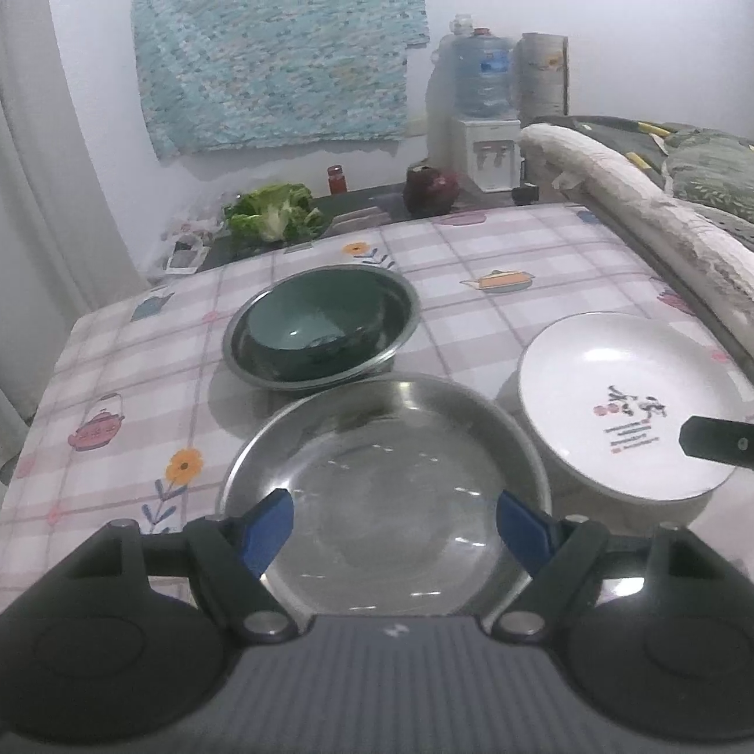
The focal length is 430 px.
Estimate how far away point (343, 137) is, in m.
1.791
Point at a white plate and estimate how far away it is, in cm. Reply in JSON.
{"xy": [611, 388], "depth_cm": 31.2}
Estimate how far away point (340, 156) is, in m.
1.876
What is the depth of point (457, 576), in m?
0.237
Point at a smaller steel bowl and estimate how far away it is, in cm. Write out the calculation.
Location: (250, 362)
Edges: (223, 354), (418, 302)
Size in pixels = √((418 − 223)² + (354 − 302)²) = 202 px
Real size ≈ 16.7 cm
Distance from the camera = focal length × real size ÷ size in pixels = 430 × 16.7 ÷ 202 = 35.5 cm
